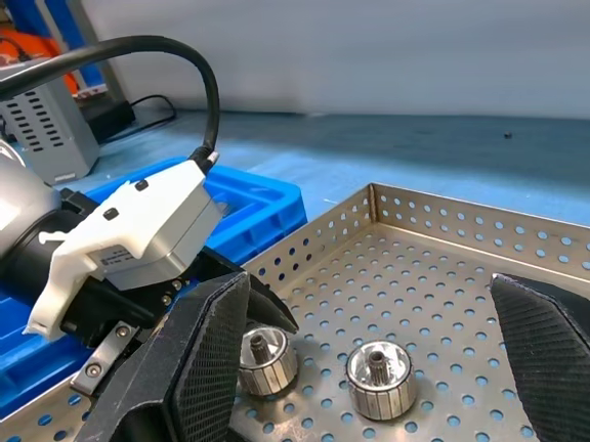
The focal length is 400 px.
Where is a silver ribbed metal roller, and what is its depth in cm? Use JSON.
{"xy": [379, 365], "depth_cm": 19.0}
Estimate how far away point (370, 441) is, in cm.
18.6
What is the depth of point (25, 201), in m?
0.16
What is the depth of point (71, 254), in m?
0.14
